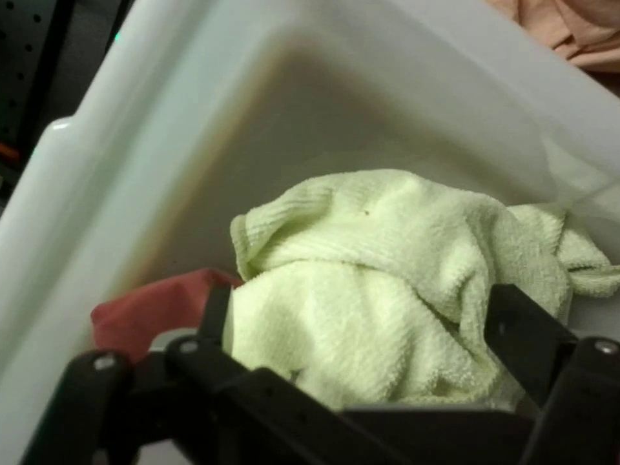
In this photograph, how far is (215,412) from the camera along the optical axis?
0.094m

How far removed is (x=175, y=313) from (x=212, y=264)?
0.034 meters

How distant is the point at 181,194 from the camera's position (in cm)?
24.1

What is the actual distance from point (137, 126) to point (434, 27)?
0.308 ft

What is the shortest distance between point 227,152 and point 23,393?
0.156 m

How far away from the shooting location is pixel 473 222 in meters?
0.187

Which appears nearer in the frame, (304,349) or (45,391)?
(304,349)

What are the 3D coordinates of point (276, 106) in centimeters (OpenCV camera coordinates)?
(-1.7, -6.2, 23.3)

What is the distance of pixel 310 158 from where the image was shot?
24.0cm

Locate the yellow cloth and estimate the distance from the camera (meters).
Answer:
[374, 278], 0.174 meters

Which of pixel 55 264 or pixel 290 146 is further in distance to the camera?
pixel 290 146

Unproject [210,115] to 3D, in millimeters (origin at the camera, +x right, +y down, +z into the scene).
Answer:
(-48, -57, 226)

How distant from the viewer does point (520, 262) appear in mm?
209

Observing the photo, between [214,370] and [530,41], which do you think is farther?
[530,41]

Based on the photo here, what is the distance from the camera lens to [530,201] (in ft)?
0.781

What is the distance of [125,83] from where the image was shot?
13.8 centimetres

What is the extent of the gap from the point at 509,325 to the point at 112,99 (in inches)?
5.46

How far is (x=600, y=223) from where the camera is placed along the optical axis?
8.88 inches
